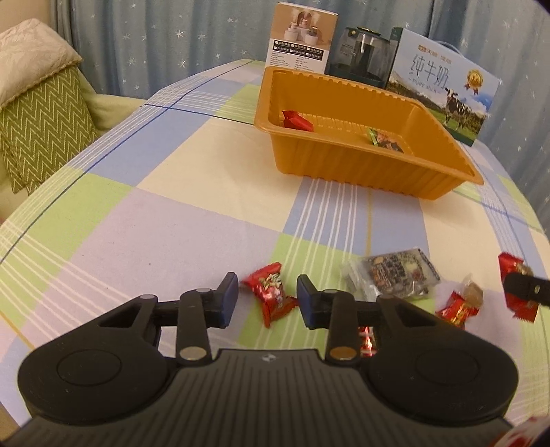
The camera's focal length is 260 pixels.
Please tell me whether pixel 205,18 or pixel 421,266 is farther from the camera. pixel 205,18
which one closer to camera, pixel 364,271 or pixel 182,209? pixel 364,271
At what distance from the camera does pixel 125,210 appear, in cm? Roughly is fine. 21 centimeters
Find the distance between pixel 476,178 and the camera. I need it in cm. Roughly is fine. 23 centimeters
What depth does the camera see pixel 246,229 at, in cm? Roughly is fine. 21 centimeters
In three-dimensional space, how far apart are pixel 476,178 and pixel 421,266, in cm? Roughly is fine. 15 centimeters
